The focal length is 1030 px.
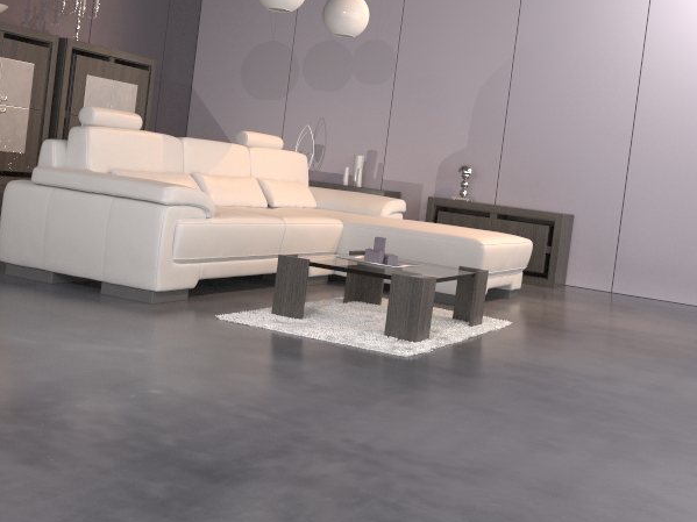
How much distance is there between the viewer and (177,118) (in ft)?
30.5

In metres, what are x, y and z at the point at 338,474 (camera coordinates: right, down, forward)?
(-0.02, 0.49, 2.40)

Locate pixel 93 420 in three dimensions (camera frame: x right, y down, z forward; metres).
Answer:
(-0.64, 0.40, 2.61)

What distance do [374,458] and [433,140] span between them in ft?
20.0

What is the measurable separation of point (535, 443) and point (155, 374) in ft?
3.82

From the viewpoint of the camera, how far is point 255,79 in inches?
359

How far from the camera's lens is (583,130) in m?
7.92

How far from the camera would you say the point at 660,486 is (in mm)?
2640

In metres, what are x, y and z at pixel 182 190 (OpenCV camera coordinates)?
(-0.74, -0.32, 4.57)

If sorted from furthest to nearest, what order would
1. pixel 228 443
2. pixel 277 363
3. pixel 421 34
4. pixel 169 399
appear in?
pixel 421 34 > pixel 277 363 > pixel 169 399 > pixel 228 443

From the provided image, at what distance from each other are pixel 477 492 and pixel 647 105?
19.4 feet

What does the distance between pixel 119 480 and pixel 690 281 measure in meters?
6.24

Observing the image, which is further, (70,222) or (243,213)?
(243,213)

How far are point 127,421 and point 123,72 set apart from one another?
565cm

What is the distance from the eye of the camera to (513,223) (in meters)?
7.74

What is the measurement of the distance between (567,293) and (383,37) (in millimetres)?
2742

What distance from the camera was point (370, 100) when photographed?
8.66 meters

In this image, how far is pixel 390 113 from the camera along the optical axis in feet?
28.2

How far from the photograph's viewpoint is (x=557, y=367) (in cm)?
421

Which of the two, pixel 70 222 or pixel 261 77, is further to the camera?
pixel 261 77

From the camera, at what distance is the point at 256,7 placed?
29.8 ft

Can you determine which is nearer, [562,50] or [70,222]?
[70,222]

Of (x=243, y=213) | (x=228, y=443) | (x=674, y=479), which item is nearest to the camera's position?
(x=228, y=443)
